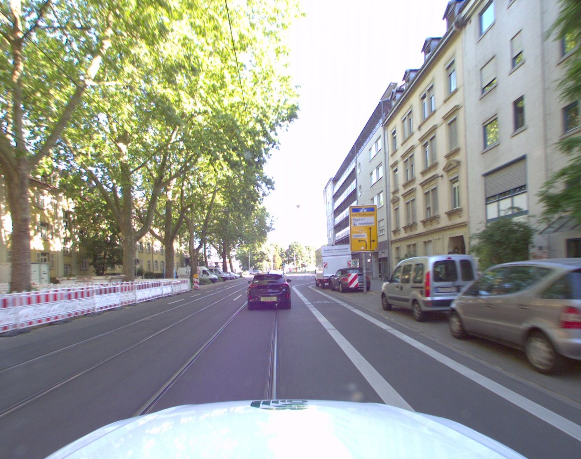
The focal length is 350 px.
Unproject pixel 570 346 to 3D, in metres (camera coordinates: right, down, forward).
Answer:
(3.62, 1.51, 4.58)

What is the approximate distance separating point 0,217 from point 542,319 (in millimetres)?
34874

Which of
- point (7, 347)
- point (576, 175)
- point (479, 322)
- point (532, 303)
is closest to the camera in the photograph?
point (532, 303)

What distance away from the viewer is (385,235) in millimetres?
34427

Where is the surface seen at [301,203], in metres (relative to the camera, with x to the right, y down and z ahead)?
(0.61, -1.55, 22.47)

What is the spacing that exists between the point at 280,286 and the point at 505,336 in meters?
7.98

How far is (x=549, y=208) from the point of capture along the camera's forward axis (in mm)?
11524

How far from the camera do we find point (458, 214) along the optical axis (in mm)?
20813

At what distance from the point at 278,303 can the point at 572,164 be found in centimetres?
1136

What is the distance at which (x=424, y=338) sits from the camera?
739 centimetres

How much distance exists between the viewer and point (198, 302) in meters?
17.1

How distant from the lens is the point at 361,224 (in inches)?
766

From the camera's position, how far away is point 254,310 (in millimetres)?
12890

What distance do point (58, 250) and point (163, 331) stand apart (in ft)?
109

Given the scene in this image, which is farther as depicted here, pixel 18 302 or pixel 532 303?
pixel 18 302

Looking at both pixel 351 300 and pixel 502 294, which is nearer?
pixel 502 294

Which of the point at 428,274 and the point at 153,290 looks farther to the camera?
the point at 153,290

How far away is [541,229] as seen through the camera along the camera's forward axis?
14.4 metres

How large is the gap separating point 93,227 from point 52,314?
96.5 ft

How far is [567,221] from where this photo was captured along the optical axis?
12620 mm

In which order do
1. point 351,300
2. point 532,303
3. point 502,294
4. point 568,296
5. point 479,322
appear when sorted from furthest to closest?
point 351,300
point 479,322
point 502,294
point 532,303
point 568,296

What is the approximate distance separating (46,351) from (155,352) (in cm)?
252

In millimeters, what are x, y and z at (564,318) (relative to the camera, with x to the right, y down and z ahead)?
(3593, 1175, 4673)
